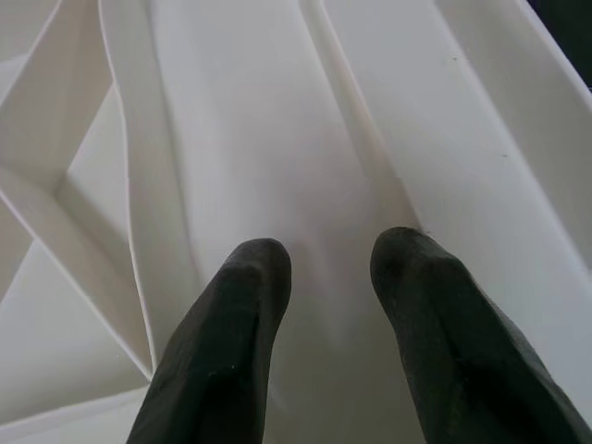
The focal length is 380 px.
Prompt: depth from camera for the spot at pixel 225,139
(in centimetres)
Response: 15.0 centimetres.

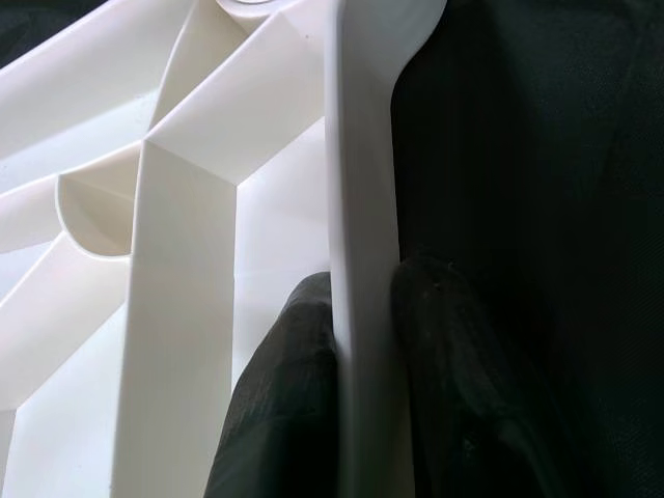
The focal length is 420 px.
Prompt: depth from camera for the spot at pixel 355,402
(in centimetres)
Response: 6.6 centimetres.

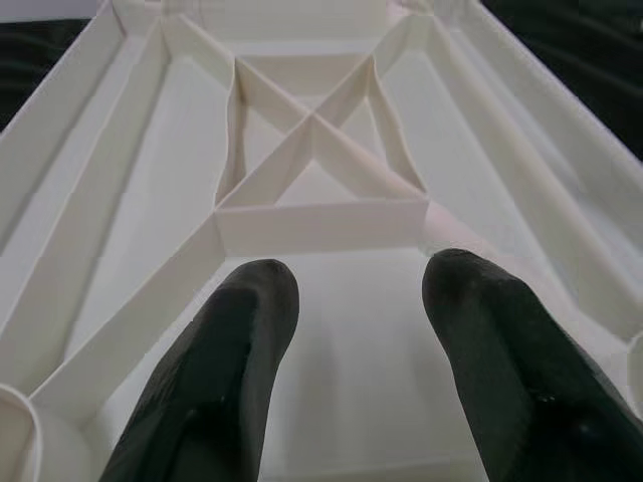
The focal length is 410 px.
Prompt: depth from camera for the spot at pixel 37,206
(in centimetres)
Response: 21.4 centimetres.

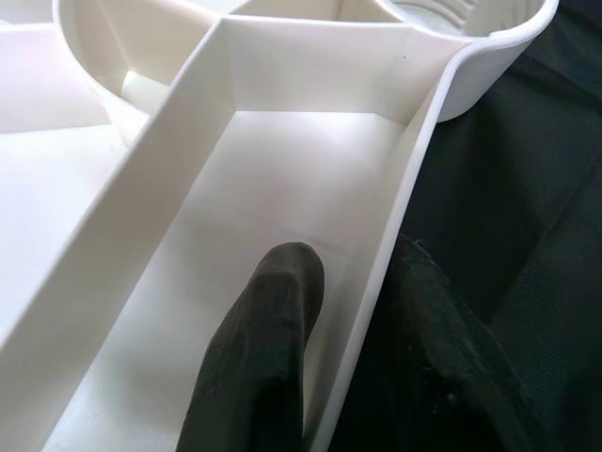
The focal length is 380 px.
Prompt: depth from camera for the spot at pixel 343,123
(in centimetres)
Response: 14.4 centimetres.

